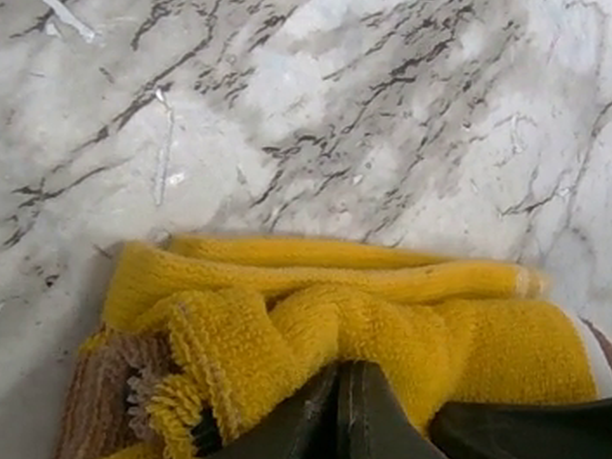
Of the pair the surface at x=122, y=402 and the surface at x=458, y=129, the one farther out is the surface at x=458, y=129.
The Euclidean distance from the surface at x=458, y=129 to the surface at x=449, y=385 measures 0.066 m.
The Euclidean distance from the surface at x=127, y=23 to the surface at x=122, y=402 measures 0.063 m.
